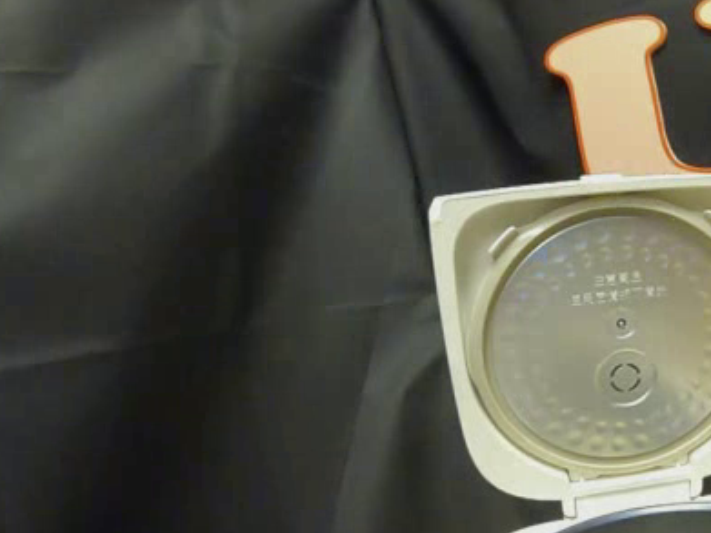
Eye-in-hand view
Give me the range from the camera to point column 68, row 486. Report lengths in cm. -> ~52.2cm
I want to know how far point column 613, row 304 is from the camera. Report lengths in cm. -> ~34.6cm
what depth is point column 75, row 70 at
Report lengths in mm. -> ~633mm
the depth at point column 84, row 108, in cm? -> ~62.4cm
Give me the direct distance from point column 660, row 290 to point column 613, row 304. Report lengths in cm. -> ~3.4cm
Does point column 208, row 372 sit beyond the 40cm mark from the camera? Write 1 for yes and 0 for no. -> 1
